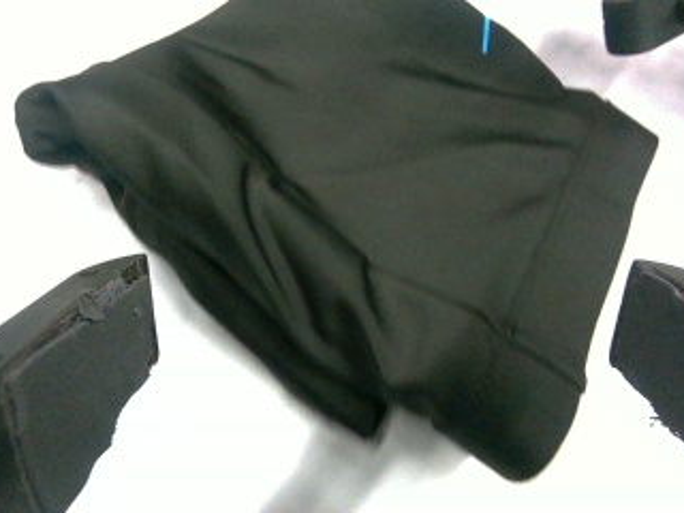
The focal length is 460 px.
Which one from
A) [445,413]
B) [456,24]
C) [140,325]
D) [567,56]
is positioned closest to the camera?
[140,325]

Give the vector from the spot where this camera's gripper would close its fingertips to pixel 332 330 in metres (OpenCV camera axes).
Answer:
(-0.012, 0.015, 0.022)

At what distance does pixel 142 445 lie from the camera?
5.28 inches

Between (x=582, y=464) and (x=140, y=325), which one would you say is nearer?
(x=140, y=325)

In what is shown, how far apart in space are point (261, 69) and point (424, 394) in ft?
0.474

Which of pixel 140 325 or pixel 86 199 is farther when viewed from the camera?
pixel 86 199

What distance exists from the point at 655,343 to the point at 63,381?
0.310 feet

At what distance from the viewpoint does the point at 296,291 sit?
0.135 m

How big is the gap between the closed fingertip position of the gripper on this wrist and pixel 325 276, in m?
0.026

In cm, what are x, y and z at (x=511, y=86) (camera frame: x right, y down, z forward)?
(7.7, -7.7, 20.9)

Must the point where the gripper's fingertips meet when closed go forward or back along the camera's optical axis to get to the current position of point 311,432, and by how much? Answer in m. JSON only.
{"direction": "forward", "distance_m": 0.031}

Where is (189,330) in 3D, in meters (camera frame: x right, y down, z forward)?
(-0.051, 0.024, 0.153)

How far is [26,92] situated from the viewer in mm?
149

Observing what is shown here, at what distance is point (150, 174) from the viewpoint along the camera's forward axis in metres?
0.138

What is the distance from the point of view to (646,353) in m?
0.083

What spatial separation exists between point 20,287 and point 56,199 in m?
0.036

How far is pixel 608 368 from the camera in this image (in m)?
0.169

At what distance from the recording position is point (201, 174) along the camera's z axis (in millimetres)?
138

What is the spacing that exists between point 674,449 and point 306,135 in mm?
171

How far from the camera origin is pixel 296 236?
138mm

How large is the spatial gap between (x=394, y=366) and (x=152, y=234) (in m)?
0.095

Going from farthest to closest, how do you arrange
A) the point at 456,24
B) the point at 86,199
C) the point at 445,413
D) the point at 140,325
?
the point at 456,24 > the point at 86,199 > the point at 445,413 > the point at 140,325

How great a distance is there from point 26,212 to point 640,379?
19.1 centimetres

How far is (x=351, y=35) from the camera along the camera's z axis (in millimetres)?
208

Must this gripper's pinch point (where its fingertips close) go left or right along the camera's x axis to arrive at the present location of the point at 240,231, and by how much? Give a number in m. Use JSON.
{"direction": "left", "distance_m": 0.039}

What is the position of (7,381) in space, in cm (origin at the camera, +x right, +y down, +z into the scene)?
(-3.8, 1.4, 5.2)
